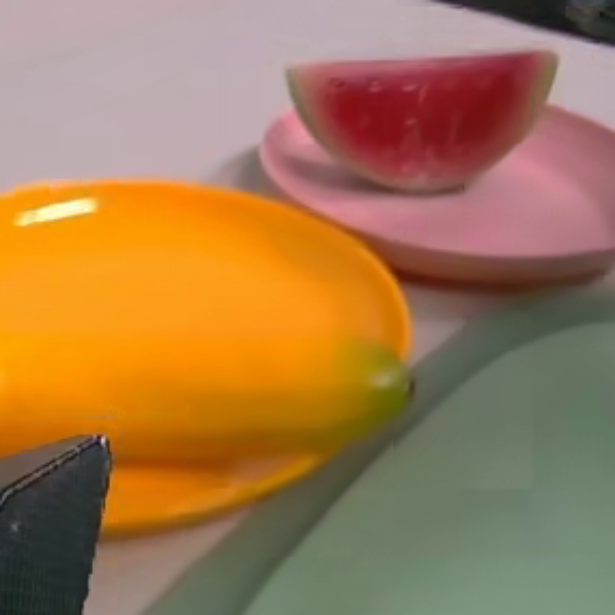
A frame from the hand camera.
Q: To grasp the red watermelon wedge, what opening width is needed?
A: 5.9 centimetres
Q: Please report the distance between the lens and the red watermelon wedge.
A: 37.8 centimetres
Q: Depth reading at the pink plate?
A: 40.4 centimetres
